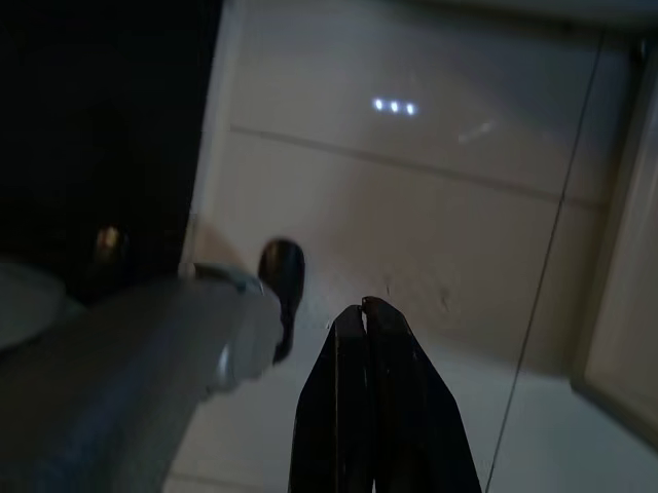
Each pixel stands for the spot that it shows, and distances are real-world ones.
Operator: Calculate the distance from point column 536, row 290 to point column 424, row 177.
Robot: 24.3 cm
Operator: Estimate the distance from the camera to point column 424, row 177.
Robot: 63.3 cm
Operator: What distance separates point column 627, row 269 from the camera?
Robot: 57.6 cm
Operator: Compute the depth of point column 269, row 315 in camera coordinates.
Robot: 37.3 cm
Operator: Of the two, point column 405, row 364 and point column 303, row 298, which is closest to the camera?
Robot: point column 405, row 364
